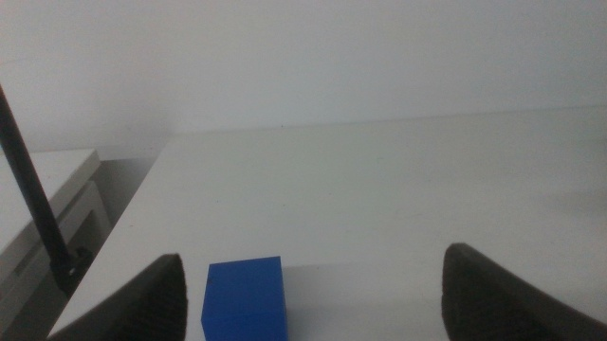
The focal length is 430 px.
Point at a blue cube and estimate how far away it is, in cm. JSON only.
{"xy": [243, 306], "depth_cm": 27.2}
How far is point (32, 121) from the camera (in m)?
0.655
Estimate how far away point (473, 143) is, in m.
0.567
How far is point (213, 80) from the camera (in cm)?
62.3
